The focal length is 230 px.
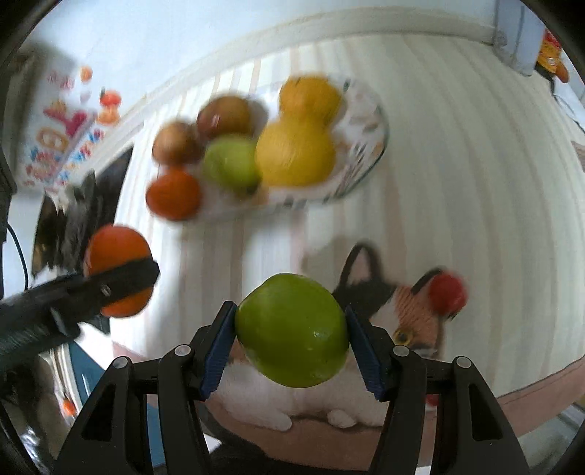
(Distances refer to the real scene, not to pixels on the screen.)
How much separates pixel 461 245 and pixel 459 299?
1.98 inches

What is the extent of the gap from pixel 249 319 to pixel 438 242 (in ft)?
0.515

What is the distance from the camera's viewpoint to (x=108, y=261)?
8.8cm

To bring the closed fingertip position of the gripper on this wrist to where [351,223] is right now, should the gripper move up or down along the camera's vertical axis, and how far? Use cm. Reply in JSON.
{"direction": "up", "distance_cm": 5.8}

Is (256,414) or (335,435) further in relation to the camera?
(256,414)

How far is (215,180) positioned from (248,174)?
34mm

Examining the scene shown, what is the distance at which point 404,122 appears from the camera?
7.11 inches

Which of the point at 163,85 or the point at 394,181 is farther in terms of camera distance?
the point at 163,85

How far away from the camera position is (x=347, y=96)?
18.5cm

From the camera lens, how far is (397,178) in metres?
0.177

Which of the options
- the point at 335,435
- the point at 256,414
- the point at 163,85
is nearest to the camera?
the point at 335,435

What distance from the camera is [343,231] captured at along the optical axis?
18.8 centimetres

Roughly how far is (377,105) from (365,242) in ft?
0.416

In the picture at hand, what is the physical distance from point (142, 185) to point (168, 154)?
15.7 cm

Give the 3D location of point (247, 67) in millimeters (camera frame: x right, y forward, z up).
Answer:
(-73, 283, 303)

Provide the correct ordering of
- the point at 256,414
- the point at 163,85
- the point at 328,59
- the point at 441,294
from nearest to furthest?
1. the point at 441,294
2. the point at 256,414
3. the point at 328,59
4. the point at 163,85

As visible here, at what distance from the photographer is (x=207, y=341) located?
0.078 m

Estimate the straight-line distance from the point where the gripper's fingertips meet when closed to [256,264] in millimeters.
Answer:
92

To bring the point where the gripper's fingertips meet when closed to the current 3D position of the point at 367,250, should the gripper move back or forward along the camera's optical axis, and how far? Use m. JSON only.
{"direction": "forward", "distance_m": 0.049}

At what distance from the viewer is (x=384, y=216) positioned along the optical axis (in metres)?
0.177

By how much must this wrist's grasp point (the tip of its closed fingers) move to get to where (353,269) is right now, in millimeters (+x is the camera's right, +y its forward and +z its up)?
(50, 50, 19)

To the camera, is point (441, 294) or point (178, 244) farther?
point (178, 244)

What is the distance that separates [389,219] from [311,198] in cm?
6.8

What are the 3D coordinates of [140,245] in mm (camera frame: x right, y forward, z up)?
(-79, 100, 2)

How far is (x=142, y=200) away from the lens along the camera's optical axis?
312 millimetres

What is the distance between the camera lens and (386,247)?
173 millimetres

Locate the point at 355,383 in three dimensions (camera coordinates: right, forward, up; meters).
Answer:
(0.055, 0.161, -0.114)
